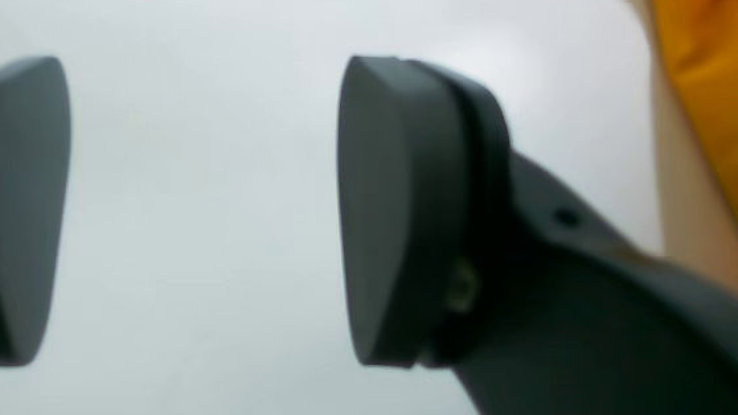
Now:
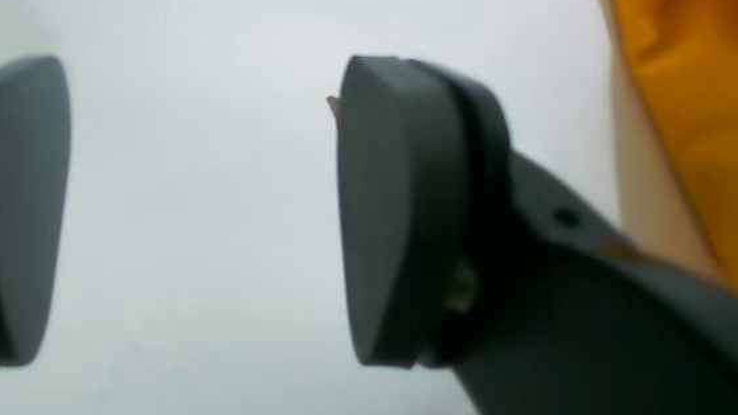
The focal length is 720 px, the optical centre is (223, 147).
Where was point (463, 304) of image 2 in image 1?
on the gripper
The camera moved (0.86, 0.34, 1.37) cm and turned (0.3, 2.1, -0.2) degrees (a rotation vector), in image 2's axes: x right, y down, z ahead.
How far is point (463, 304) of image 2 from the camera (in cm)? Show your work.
Match in image 1: it moves with the camera, so can't triangulate
Depth by eye ≈ 8.6 cm
